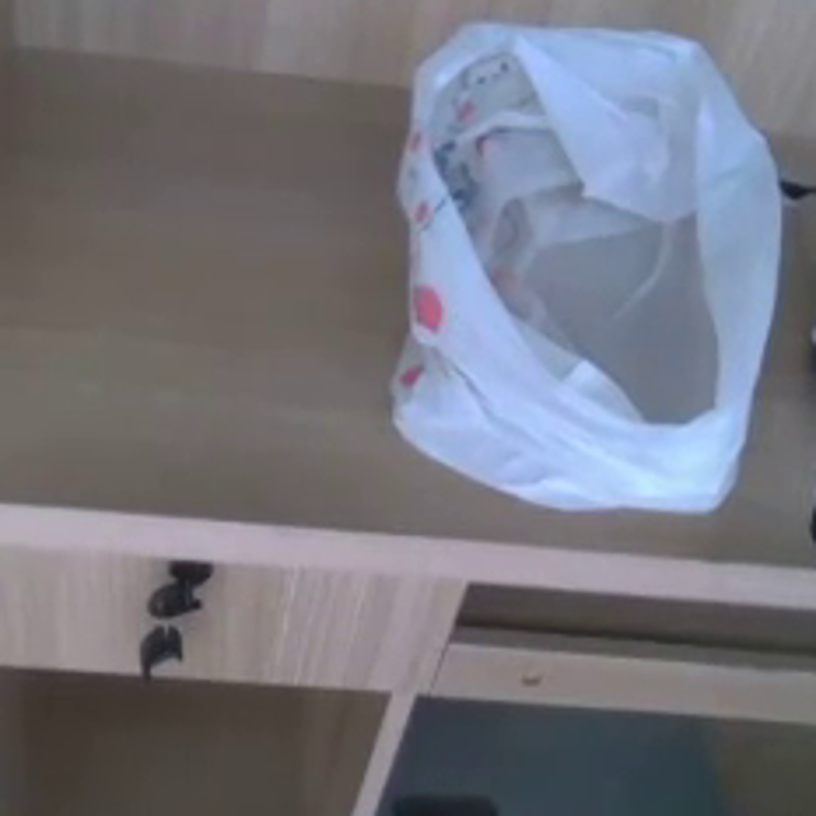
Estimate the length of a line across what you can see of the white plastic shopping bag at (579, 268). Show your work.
Physical size ~ 18.5 cm
Edge pixels: (406, 257), (776, 282)
Size in the image = sqrt((776 - 406)**2 + (282 - 257)**2) = 371 px
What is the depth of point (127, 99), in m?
0.734
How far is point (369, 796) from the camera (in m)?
0.728
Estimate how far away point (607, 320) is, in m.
0.579
